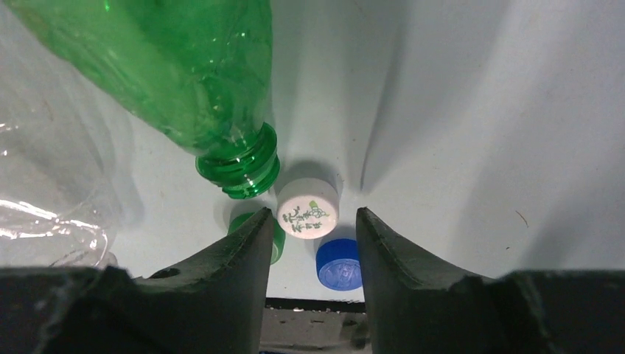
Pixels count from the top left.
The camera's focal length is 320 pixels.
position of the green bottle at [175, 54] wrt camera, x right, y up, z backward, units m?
(-0.034, 0.030, -0.076)
